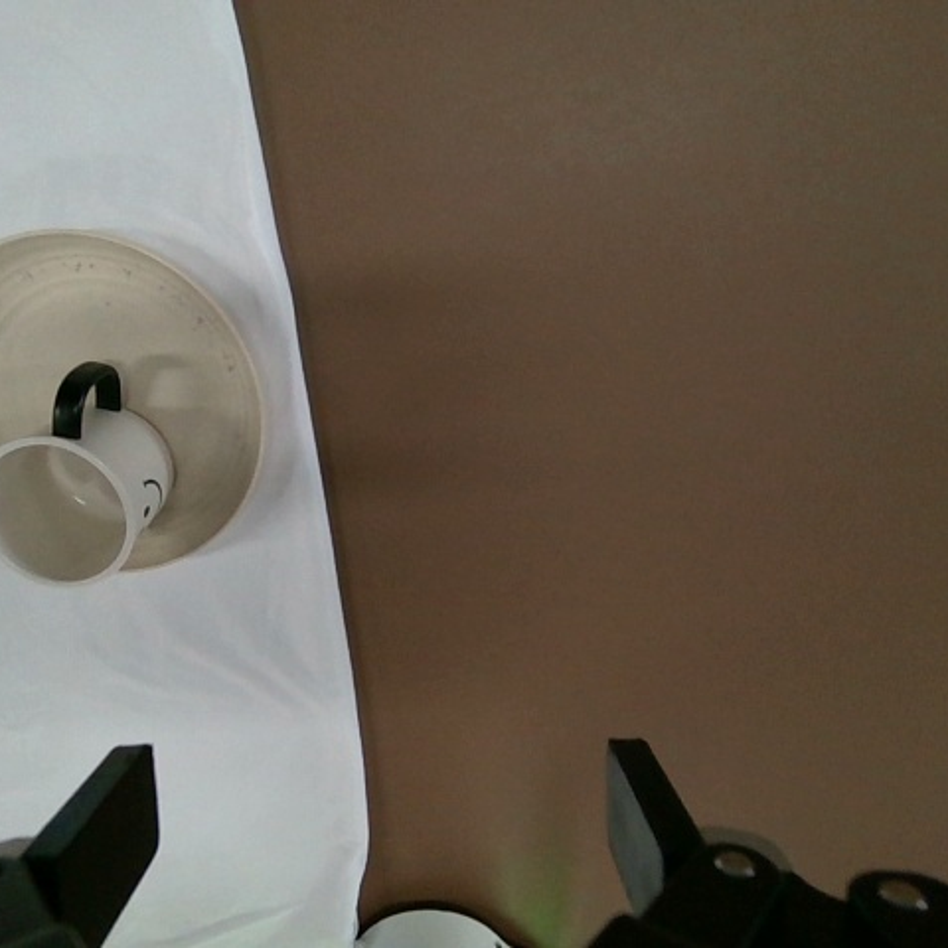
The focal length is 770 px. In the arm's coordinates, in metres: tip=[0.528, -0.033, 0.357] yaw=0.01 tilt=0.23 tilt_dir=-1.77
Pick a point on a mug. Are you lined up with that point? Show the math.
Mug: pixel (52, 514)
Spot straight below the gripper: (436, 388)
Offset right in the picture ~ -0.262 m
Offset up in the picture ~ -0.083 m
Picture right, in the arm's axes = (cos(yaw), sin(yaw)) = (cos(0.01), sin(0.01)) = (1.000, 0.010)
Picture up, in the arm's axes = (-sin(yaw), cos(yaw)) = (-0.010, 1.000)
Move = offset right * picture right + offset up * picture up = -0.262 * (1.000, 0.010) + (-0.083) * (-0.010, 1.000) = (-0.261, -0.086) m
Goal = tip + move = (0.528, -0.033) + (-0.261, -0.086) = (0.267, -0.119) m
Length of the move = sqrt((-0.261)**2 + (-0.086)**2) = 0.275 m
Lined up (within 0.02 m)? 0.275 >= 0.02, so no
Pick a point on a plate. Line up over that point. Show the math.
Plate: pixel (180, 344)
Spot straight below the gripper: (436, 388)
Offset right in the picture ~ -0.164 m
Offset up in the picture ~ 0.030 m
Picture right, in the arm's axes = (cos(yaw), sin(yaw)) = (cos(0.01), sin(0.01)) = (1.000, 0.010)
Picture up, in the arm's axes = (-sin(yaw), cos(yaw)) = (-0.010, 1.000)
Move = offset right * picture right + offset up * picture up = -0.164 * (1.000, 0.010) + 0.030 * (-0.010, 1.000) = (-0.164, 0.028) m
Goal = tip + move = (0.528, -0.033) + (-0.164, 0.028) = (0.364, -0.005) m
Length of the move = sqrt((-0.164)**2 + 0.028**2) = 0.166 m
Lined up before the move (within 0.02 m)? 0.166 >= 0.02, so no
